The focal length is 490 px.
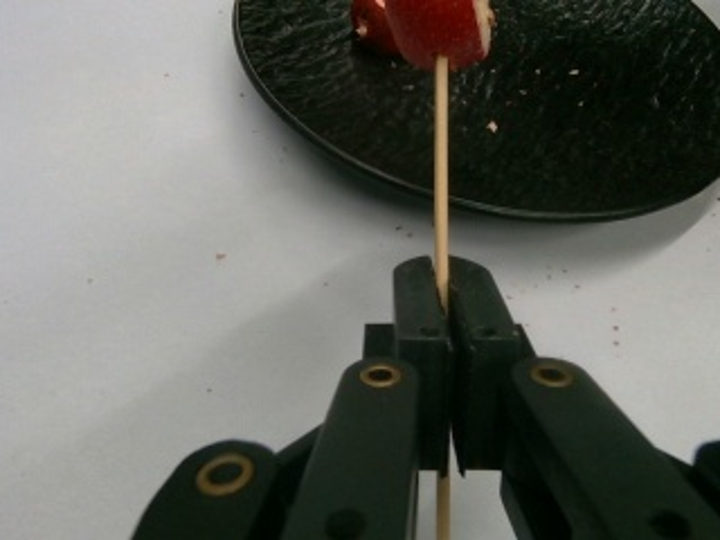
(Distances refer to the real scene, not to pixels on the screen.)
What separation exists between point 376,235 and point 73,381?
0.095 m

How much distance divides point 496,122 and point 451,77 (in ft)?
0.100

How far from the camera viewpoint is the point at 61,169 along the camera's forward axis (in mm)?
170

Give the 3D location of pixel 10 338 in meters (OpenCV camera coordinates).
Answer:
(-0.094, 0.019, 0.137)

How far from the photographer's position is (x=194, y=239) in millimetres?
157

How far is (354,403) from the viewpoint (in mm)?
65

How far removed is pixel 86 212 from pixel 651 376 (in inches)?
7.16

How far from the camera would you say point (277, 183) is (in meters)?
0.172

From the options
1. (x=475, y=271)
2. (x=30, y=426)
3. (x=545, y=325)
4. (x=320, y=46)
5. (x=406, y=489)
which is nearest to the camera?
(x=406, y=489)

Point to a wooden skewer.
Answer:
(442, 169)

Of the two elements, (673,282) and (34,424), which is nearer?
(34,424)

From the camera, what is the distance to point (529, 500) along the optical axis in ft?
0.222

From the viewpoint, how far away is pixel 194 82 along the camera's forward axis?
0.650ft

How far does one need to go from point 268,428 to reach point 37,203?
0.351 ft

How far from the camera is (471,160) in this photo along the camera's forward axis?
0.165 meters

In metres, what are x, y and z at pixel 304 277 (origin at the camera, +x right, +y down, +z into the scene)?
(-0.017, 0.002, 0.152)

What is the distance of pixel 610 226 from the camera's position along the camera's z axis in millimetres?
170
